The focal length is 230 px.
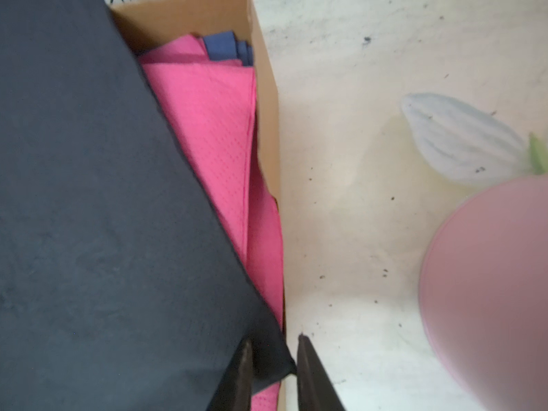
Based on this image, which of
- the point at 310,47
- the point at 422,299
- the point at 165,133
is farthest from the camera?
the point at 310,47

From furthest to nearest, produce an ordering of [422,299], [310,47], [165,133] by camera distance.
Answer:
[310,47] > [422,299] > [165,133]

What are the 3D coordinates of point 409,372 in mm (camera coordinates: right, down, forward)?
(67, 77, 111)

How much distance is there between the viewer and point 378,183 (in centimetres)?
12.1

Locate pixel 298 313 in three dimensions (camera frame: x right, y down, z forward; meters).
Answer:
(0.013, 0.054, 0.122)

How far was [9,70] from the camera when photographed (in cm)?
9.1

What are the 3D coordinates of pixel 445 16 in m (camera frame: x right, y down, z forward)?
(0.088, -0.091, 0.122)

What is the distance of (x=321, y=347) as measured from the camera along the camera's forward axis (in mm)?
119

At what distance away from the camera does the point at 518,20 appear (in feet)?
0.379

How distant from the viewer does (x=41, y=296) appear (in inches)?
3.65

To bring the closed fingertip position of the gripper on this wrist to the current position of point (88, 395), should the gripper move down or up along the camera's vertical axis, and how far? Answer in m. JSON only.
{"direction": "down", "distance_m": 0.019}

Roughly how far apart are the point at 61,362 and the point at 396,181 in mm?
170

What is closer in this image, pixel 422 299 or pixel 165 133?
pixel 165 133

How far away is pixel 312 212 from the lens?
0.126m

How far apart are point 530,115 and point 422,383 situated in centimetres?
13.1

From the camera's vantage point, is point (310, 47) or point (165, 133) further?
point (310, 47)

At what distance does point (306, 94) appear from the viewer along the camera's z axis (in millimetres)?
132

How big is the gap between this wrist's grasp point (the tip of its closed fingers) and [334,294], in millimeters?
42

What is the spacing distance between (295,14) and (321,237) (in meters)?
0.120

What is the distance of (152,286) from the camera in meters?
0.085

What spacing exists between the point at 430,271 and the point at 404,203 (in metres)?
0.033

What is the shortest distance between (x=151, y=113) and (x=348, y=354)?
0.136 meters

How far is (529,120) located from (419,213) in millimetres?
64

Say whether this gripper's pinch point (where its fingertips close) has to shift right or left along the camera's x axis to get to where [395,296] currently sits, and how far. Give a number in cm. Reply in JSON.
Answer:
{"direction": "right", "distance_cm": 6.1}

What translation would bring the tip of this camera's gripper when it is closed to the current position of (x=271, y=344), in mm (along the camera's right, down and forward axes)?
(-2, -8, -13)

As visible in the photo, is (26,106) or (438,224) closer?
(26,106)

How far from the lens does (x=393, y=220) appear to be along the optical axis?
118 mm
